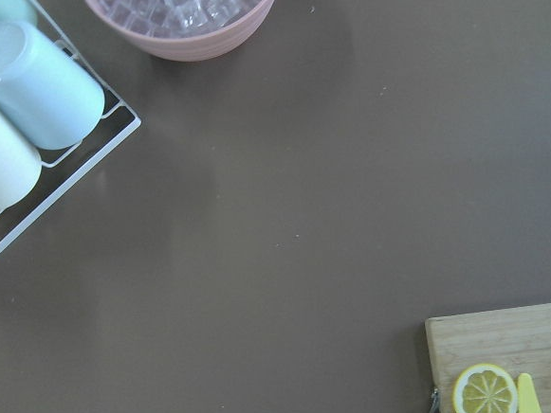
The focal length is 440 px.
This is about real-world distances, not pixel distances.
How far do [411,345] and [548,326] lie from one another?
12.7cm

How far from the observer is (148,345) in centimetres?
42.5

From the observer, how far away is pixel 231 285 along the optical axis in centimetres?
43.5

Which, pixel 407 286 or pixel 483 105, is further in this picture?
pixel 483 105

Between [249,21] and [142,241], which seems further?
[142,241]

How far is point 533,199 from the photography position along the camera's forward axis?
450 millimetres

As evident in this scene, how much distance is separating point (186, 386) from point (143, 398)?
41 mm

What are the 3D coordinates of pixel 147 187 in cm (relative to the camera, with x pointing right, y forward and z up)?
(-13.3, 45.8, 2.0)

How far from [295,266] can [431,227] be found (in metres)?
0.143

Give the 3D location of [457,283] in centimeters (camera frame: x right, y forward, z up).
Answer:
(17.9, 43.3, -7.6)

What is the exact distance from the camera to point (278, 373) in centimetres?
41.8

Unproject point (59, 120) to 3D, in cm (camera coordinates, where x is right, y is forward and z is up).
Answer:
(-17.4, 35.5, 6.9)

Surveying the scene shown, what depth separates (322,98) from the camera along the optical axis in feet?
1.559

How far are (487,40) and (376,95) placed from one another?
0.143 meters

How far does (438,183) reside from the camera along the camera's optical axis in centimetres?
45.5

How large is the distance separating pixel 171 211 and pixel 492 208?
0.328 m

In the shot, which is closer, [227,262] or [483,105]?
[227,262]

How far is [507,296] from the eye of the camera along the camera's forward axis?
43.0 cm

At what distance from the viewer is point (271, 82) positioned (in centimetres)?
48.0

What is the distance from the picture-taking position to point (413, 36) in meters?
0.489

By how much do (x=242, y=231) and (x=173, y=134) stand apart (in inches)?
5.05
